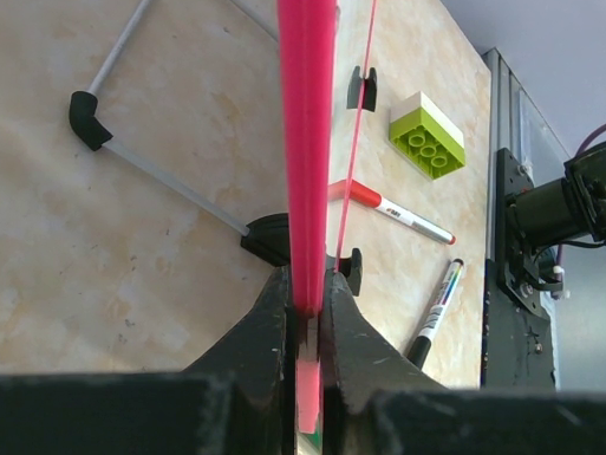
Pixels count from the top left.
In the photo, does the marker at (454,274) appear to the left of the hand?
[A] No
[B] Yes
[A] No
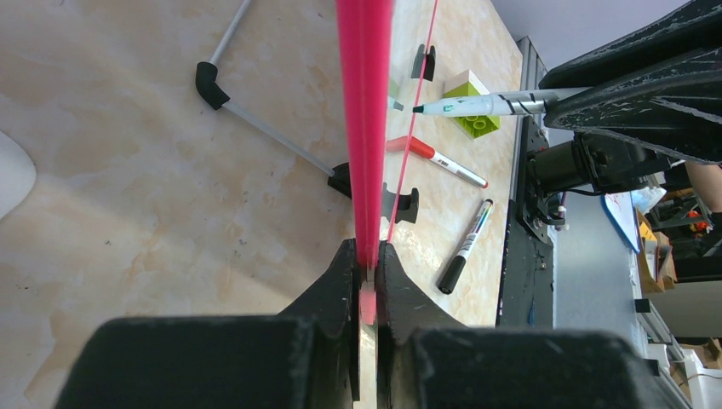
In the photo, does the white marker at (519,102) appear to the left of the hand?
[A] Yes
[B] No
[B] No
